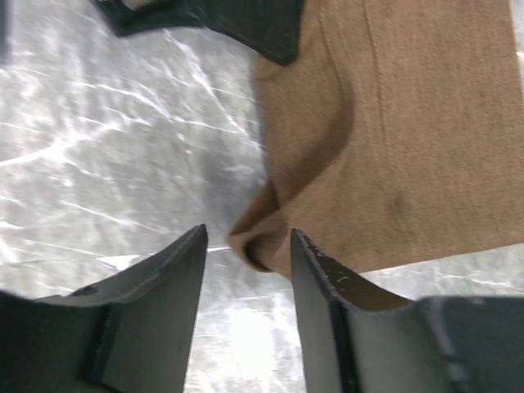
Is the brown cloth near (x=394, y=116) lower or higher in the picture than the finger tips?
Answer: higher
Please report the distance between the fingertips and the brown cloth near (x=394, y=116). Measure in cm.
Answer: 12.9cm
